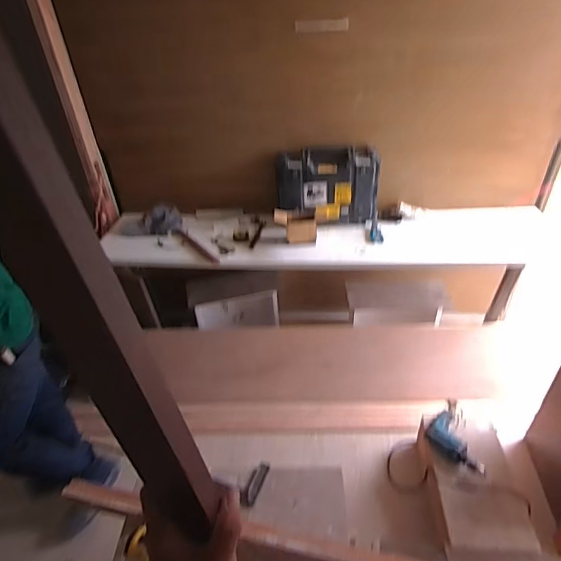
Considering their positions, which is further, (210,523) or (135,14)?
(135,14)

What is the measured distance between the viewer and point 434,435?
1.588m

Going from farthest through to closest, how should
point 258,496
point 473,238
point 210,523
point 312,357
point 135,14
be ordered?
point 312,357
point 473,238
point 135,14
point 258,496
point 210,523

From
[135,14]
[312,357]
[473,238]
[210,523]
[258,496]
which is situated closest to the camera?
[210,523]

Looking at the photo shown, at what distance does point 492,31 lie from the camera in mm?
1552

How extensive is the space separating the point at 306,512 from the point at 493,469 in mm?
825

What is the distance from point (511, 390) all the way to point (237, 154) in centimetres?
165.4

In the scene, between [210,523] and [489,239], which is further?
[489,239]

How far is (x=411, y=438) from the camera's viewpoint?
1.859 m

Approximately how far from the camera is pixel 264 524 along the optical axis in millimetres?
1128

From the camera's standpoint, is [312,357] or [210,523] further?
[312,357]

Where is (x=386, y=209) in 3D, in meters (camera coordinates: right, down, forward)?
(0.490, -0.329, 1.930)

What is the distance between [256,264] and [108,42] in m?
1.073

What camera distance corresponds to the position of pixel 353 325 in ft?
6.595

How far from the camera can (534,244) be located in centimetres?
183.5

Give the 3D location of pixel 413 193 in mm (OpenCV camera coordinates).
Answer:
(605, -396, 1903)

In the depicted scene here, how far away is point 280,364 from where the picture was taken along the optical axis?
2.149 meters

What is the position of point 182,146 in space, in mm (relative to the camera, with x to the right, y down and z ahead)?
(-454, -622, 1938)

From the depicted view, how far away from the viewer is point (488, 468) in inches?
60.78

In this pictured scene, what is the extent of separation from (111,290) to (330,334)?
1.841m

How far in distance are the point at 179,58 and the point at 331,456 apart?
1798mm

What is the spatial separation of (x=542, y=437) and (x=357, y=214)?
1172 millimetres

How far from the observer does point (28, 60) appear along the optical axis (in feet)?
4.760
